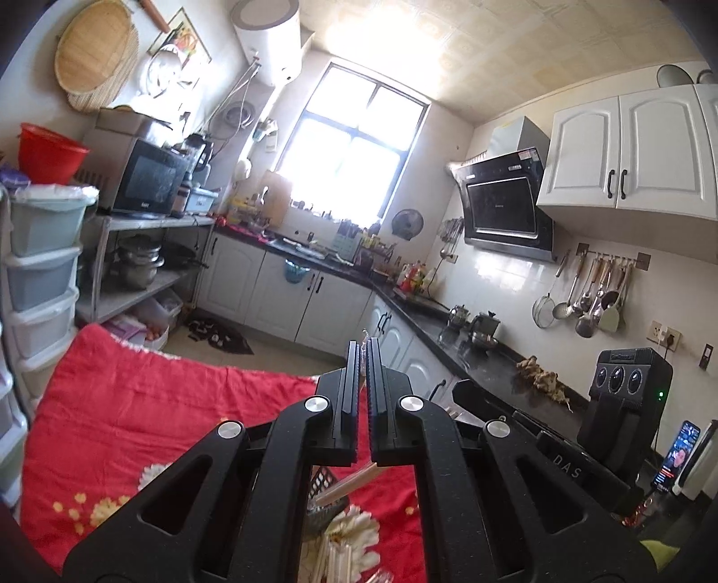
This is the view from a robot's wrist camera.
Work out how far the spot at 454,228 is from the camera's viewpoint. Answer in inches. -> 89.1 inches
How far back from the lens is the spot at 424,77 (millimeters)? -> 1971 millimeters
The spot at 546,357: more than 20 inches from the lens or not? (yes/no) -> yes
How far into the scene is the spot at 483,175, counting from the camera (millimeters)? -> 1474 millimeters
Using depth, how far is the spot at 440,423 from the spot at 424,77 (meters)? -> 2.797 meters
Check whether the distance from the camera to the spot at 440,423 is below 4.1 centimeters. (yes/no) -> no
